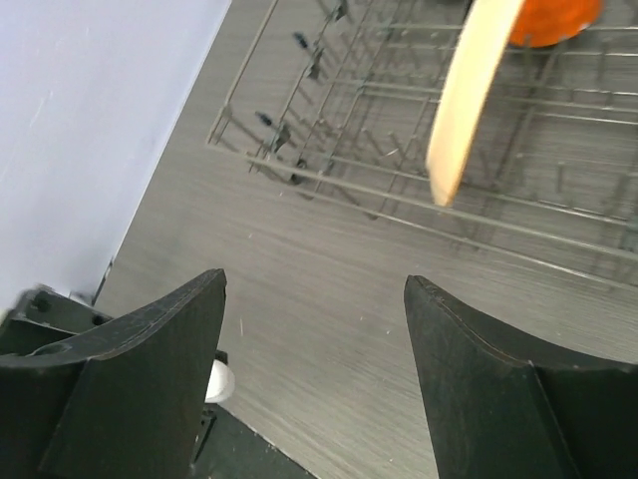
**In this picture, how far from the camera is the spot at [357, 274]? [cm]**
45.5 cm

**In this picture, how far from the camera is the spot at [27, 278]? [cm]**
64.5 cm

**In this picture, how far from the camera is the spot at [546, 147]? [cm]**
39.2 cm

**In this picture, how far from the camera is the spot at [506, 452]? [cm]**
7.1 cm

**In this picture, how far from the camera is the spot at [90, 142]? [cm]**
66.0 cm

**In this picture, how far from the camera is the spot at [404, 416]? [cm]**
39.0 cm

